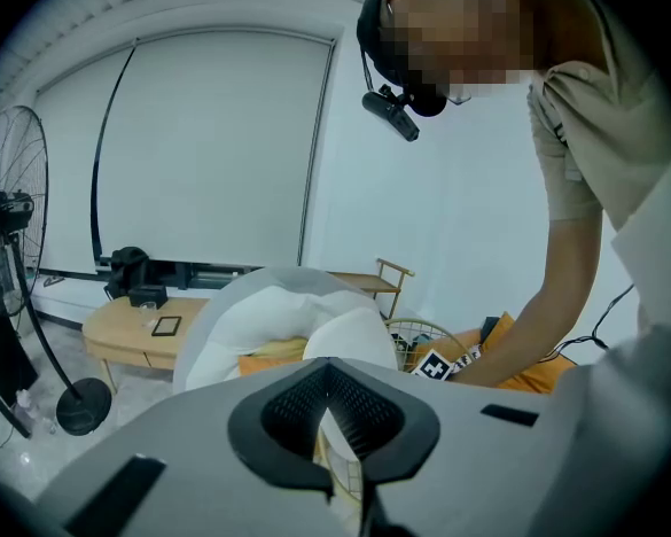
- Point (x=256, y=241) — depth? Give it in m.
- roughly 1.124 m
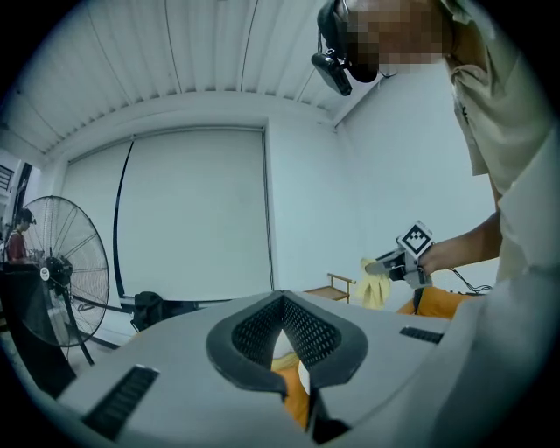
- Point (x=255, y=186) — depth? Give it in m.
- roughly 1.381 m
